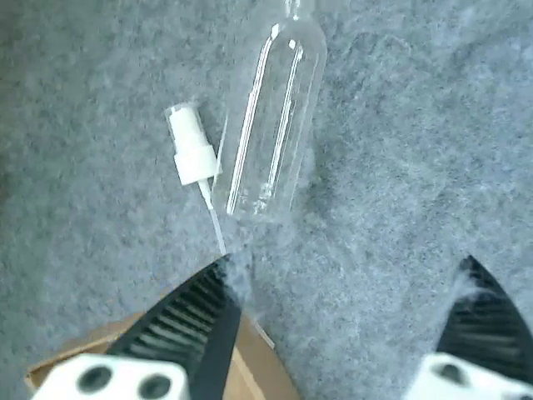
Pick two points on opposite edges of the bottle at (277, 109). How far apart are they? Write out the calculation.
Physical size ~ 4.4 cm
Edges: (232, 99), (311, 117)
Size in pixels = sqrt((311 - 232)**2 + (117 - 99)**2) = 81 px
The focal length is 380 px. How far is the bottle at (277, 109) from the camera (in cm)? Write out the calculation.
Distance = focal length * physical size / size in pixels = 380 * 4.4 / 81 = 20.6 cm
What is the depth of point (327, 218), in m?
0.208
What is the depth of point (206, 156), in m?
0.200
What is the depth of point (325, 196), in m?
0.205
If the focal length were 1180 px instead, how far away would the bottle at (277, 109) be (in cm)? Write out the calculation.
Distance = focal length * physical size / size in pixels = 1180 * 4.4 / 81 = 64.1 cm
